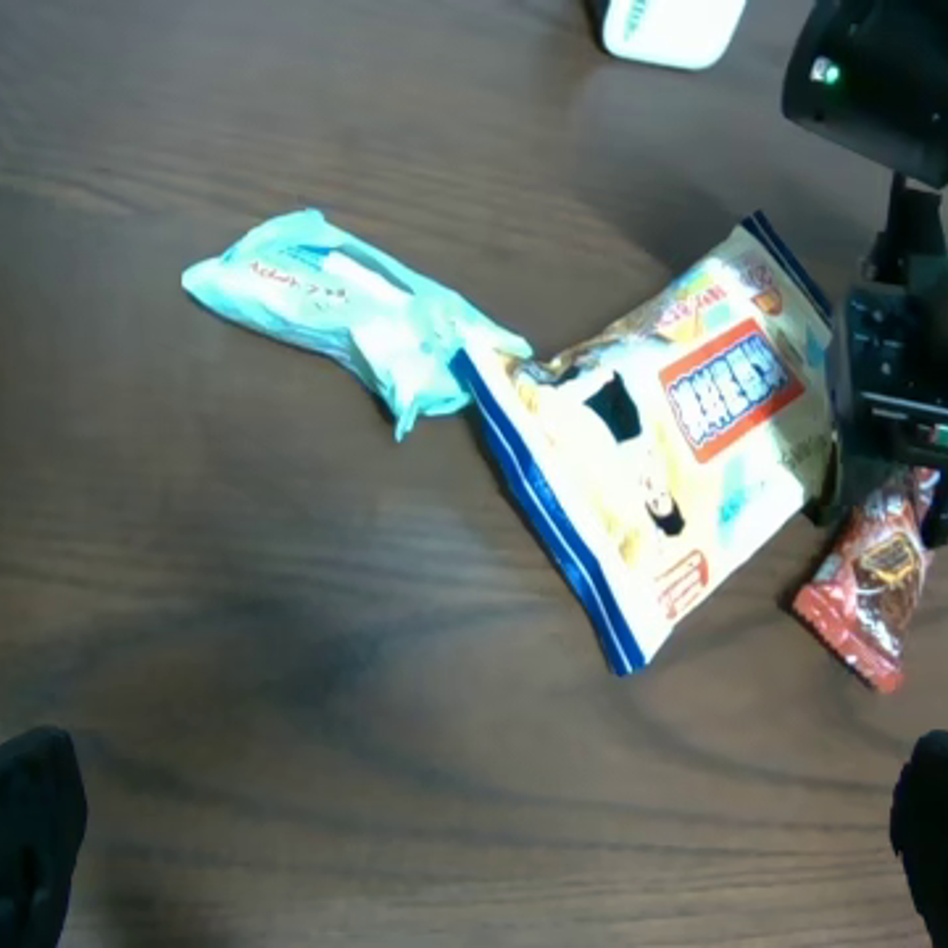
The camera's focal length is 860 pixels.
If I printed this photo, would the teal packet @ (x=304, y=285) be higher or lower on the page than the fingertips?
In the photo, the teal packet @ (x=304, y=285) appears higher than the fingertips.
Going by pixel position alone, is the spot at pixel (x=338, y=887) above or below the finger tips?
The spot at pixel (x=338, y=887) appears below the finger tips in the shot.
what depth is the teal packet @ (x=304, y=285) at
Maybe 13.4 inches.
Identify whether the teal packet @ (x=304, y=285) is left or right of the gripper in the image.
The answer is left.
